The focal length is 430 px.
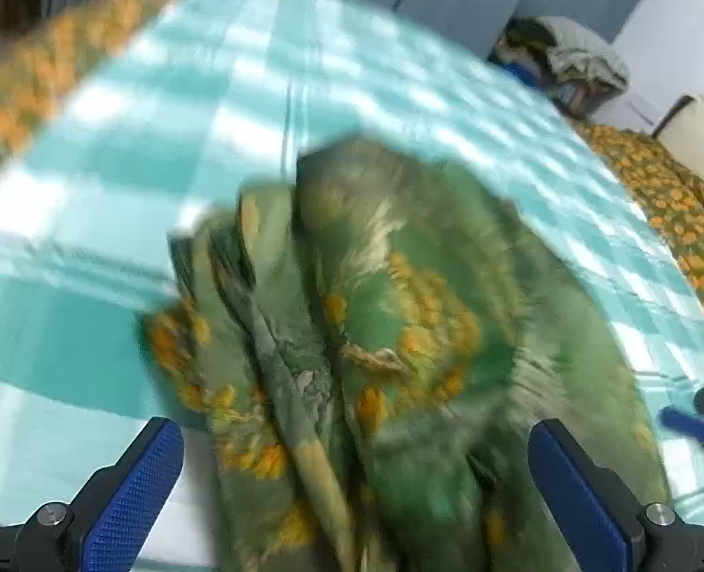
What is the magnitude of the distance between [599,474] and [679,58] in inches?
98.43

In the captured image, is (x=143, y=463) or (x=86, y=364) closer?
(x=143, y=463)

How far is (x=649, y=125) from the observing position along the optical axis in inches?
66.09

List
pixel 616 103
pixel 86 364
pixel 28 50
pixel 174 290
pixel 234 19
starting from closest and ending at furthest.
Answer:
pixel 86 364 < pixel 174 290 < pixel 28 50 < pixel 234 19 < pixel 616 103

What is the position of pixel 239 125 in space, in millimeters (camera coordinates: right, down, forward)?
(-108, -156, 387)

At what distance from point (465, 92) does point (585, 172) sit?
1.176 ft

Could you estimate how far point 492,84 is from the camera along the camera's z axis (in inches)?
42.86

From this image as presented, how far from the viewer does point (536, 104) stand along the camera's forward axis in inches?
48.17

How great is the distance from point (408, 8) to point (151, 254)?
80.08 inches

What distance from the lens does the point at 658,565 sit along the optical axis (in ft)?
0.160

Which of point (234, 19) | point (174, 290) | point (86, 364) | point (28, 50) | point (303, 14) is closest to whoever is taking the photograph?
point (86, 364)

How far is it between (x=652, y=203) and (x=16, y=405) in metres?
1.391

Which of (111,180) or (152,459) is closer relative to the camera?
(152,459)

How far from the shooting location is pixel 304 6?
827 mm

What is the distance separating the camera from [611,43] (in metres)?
2.024

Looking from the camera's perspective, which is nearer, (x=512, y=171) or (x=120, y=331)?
(x=120, y=331)

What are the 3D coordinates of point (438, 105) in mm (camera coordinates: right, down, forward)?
(152, -318, 700)

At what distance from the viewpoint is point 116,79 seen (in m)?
0.361

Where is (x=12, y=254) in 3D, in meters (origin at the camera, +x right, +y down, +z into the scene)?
(-0.205, -0.021, 0.200)

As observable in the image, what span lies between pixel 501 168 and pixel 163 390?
584 mm

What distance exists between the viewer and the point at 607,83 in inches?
75.34

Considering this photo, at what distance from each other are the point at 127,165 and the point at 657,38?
2661 millimetres

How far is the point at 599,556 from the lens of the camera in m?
0.063
